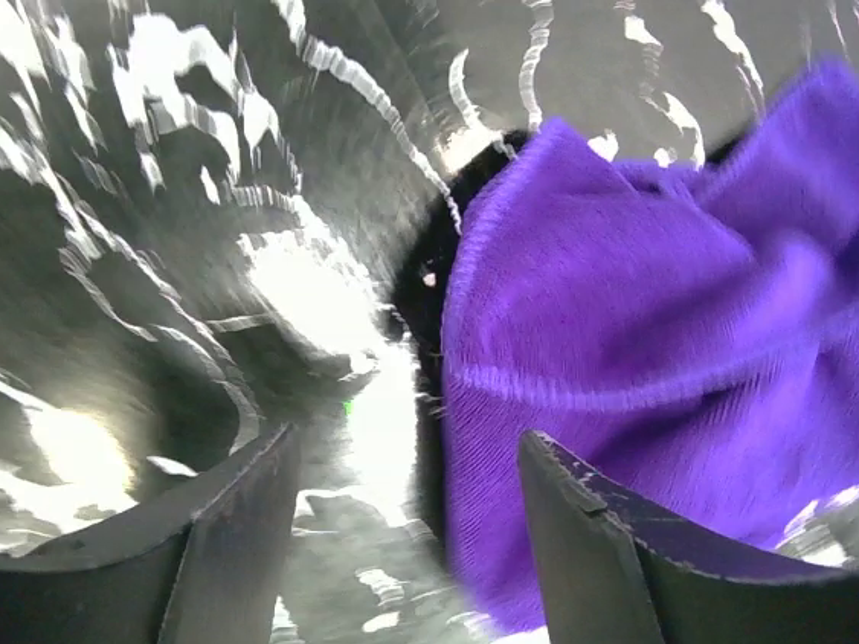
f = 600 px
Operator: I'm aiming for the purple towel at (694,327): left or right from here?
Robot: right
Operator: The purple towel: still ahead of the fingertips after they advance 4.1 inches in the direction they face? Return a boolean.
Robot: false
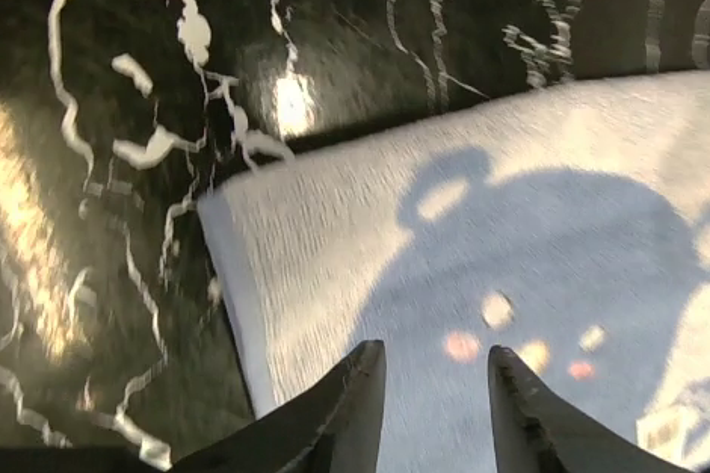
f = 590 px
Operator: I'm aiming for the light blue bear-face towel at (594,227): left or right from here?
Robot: right
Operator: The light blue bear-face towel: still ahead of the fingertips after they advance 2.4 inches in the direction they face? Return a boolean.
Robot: true
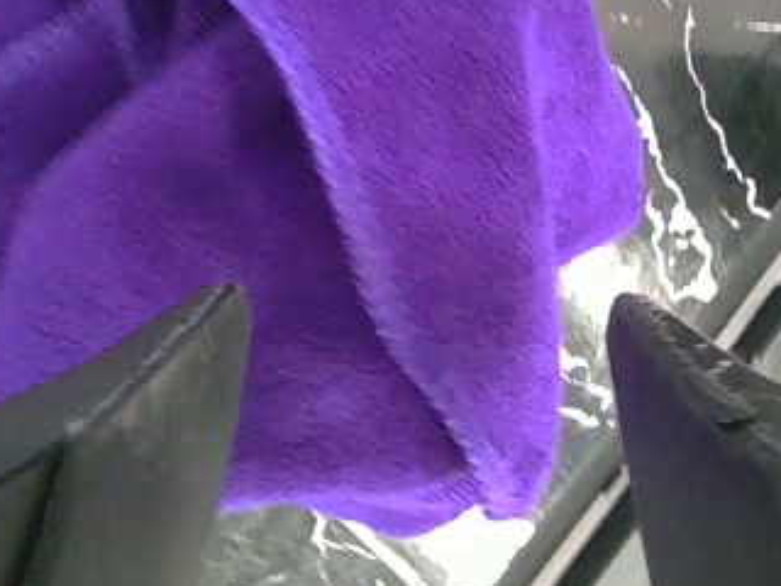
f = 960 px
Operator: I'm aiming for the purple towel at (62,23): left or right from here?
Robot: left
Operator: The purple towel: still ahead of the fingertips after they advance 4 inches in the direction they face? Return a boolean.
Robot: false
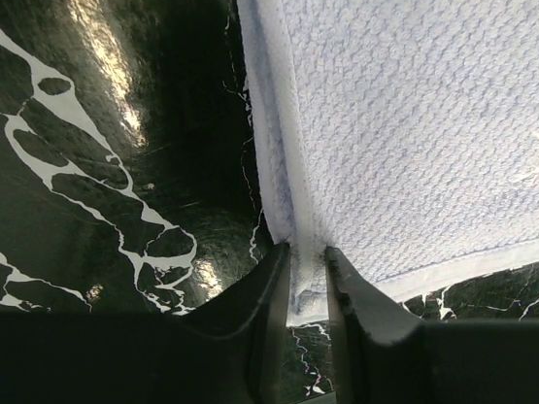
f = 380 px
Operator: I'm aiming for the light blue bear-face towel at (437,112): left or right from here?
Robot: right
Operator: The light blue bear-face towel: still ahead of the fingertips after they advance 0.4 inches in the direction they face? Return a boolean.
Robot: true
